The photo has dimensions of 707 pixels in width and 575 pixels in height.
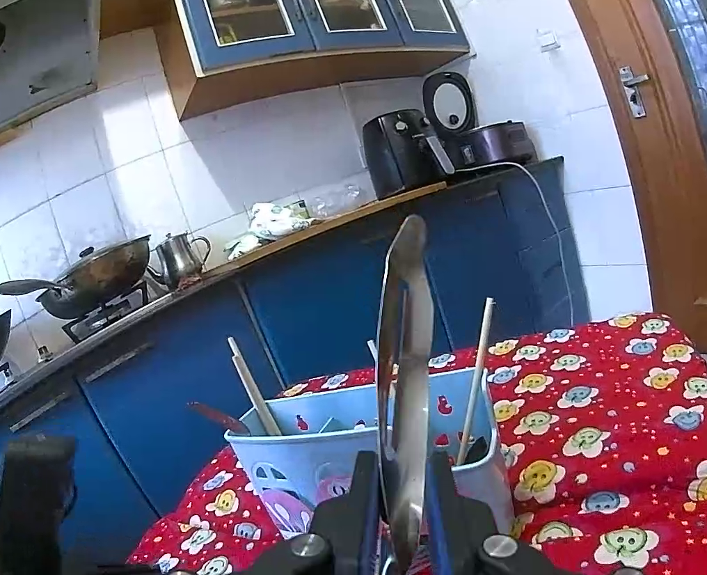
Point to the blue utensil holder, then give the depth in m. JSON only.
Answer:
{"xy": [287, 452], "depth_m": 0.265}

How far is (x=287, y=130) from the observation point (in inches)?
57.08

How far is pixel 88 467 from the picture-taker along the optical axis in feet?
2.161

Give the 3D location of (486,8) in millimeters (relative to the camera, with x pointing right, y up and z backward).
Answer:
(482, 1146, -1390)

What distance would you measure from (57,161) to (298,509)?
1312 millimetres

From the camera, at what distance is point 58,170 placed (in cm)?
105.7

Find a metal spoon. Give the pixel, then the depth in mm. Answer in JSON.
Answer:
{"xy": [403, 375], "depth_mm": 114}

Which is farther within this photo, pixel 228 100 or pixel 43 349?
pixel 228 100

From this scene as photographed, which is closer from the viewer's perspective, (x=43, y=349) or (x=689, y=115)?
(x=43, y=349)

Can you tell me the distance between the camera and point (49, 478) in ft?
0.392

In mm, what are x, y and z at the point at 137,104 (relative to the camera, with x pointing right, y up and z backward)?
(-711, 620, -1184)

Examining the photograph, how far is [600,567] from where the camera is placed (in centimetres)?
17.3

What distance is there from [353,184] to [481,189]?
0.530m

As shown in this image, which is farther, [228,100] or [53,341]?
[228,100]

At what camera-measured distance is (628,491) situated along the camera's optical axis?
0.758 ft

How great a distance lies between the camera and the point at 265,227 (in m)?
0.960

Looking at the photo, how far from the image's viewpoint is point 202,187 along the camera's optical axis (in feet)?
4.257

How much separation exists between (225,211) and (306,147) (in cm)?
38.3

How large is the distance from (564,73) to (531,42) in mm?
179
